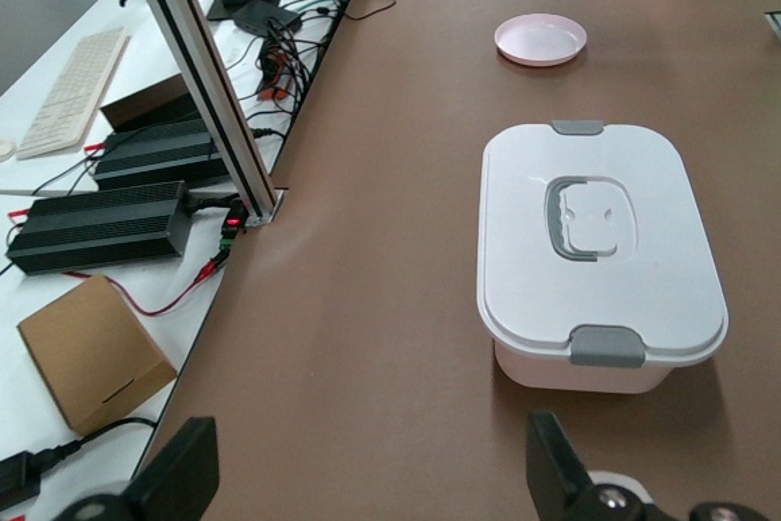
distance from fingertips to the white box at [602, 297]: 40cm
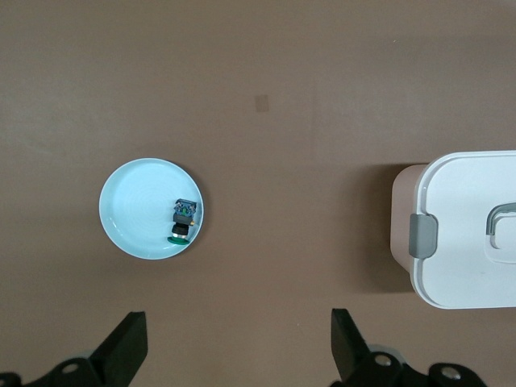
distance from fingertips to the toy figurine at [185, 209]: 41cm
